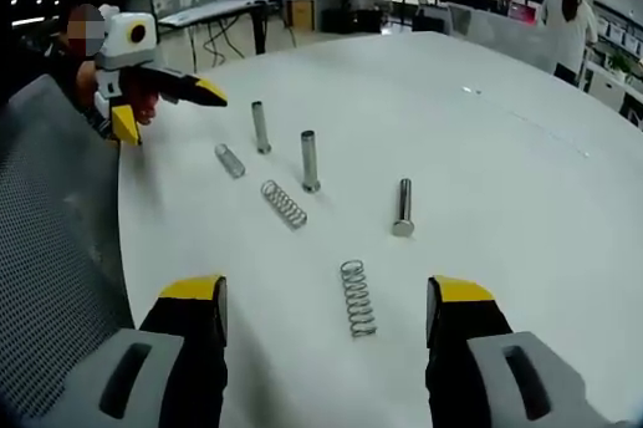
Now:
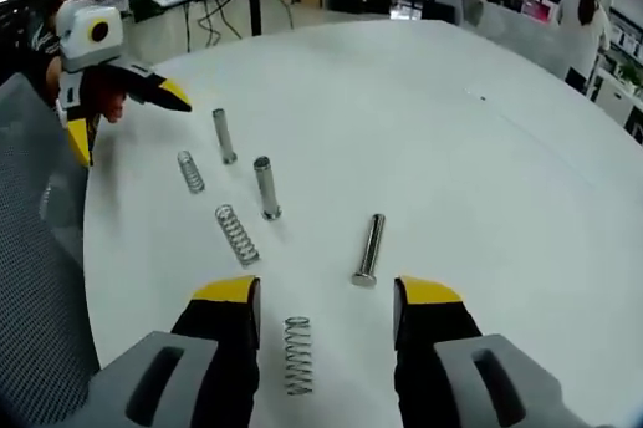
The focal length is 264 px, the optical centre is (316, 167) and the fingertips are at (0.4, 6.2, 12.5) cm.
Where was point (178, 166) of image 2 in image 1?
[216, 157]
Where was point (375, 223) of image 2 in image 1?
[403, 185]
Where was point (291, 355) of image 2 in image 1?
[351, 296]
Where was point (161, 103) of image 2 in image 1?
[196, 101]
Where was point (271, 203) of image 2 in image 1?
[313, 177]
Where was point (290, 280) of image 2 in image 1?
[337, 237]
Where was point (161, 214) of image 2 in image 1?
[204, 197]
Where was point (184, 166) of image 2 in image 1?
[222, 156]
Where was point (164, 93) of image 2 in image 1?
[200, 91]
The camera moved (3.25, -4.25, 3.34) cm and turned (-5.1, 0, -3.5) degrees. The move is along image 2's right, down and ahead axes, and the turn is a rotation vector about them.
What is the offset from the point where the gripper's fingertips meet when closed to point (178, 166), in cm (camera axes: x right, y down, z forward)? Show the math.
Match in image 1: (216, 157)
Lens distortion: too large to triangulate
Depth ≈ 25.9 cm
Right of the camera ≈ -15.0 cm
Down from the camera ≈ -0.2 cm
Offset = (right, down, depth) - fingertips = (-15.0, -0.2, 25.9) - (0.4, 6.2, 12.5) = (-15.4, -6.4, 13.4) cm
If I closed now, would that point be between the fingertips? no
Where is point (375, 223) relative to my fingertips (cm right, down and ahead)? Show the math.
Match in image 1: (403, 185)
Lens distortion: small
Corrected for the turn = (403, 185) rotated by (5.1, 0, 3.5) degrees = (402, 167)
Disparity in y = 167 - 223 = -56 px
Pixels from centre = 167 - 167 = 0 px
Depth = (focal length * move down - pixels from centre * move ahead) / disparity = (264 * (-4.25) - 0 * 3.34) / (-56) = (-1122 - 0) / (-56) = -1122 / (-56) = 20.0 cm
Right of the camera ≈ 4.6 cm
Down from the camera ≈ 4.4 cm
Offset = (right, down, depth) - fingertips = (4.6, 4.4, 20.0) - (0.4, 6.2, 12.5) = (4.2, -1.8, 7.5) cm
If I closed now, would that point be between the fingertips? no
